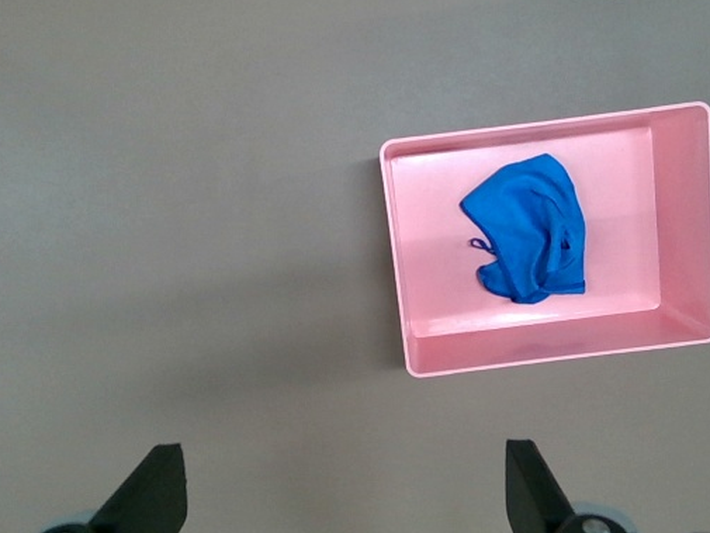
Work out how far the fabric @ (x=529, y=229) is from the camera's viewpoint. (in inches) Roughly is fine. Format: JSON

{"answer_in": 23}

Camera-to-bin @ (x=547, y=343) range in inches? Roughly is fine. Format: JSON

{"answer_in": 23}

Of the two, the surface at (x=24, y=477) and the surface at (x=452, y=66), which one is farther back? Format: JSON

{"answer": "surface at (x=24, y=477)"}

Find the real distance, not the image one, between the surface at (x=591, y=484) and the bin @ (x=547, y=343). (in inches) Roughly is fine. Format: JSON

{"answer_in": 9}

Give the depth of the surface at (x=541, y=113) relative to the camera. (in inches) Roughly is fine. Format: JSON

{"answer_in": 23}

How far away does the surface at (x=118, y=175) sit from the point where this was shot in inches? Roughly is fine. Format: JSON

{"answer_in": 25}

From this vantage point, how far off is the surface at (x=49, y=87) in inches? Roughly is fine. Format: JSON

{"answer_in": 25}

